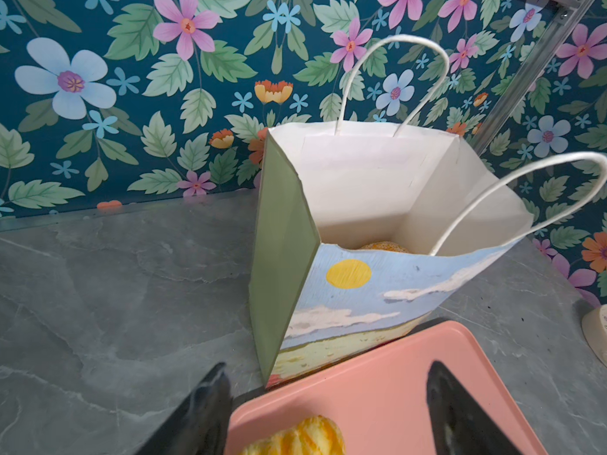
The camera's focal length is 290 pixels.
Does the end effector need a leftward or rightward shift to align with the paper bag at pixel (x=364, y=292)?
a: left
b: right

b

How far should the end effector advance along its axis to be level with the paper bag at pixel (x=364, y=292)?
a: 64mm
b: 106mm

b

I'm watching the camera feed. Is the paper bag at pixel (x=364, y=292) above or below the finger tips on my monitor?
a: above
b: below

a

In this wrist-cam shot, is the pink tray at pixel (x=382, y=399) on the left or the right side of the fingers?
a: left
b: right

b

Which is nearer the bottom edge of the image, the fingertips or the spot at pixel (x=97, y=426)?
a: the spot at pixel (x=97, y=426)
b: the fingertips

a

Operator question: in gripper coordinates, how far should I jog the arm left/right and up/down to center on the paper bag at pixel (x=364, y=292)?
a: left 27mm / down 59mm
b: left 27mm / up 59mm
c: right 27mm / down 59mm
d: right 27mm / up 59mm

c

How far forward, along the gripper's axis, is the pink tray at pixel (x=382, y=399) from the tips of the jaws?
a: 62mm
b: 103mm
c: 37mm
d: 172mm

d

